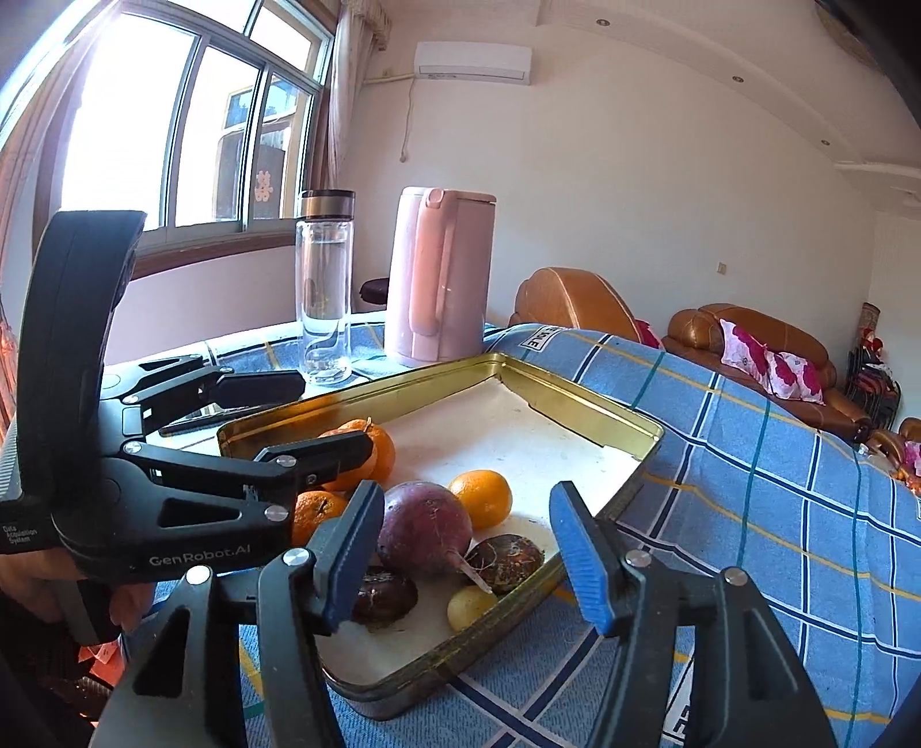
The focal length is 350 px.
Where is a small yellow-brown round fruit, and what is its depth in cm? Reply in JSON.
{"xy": [484, 492], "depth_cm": 20.0}
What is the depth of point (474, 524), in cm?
19.9
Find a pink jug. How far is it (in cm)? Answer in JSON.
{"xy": [442, 243], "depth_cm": 33.3}
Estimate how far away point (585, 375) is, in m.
0.406
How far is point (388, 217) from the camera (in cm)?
226.1
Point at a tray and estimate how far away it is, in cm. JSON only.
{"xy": [497, 411], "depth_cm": 34.5}
